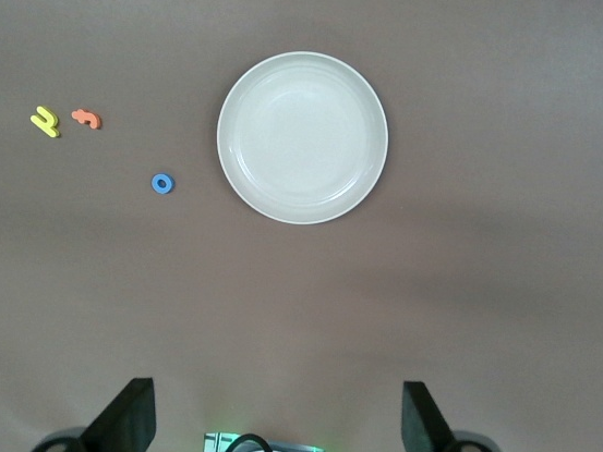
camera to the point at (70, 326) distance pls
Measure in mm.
614mm.

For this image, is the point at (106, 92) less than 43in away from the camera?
Yes.

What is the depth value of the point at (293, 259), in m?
0.565m.

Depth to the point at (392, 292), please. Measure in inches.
22.5in.

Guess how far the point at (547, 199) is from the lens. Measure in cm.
52.4cm.

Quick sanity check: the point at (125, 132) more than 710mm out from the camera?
No.

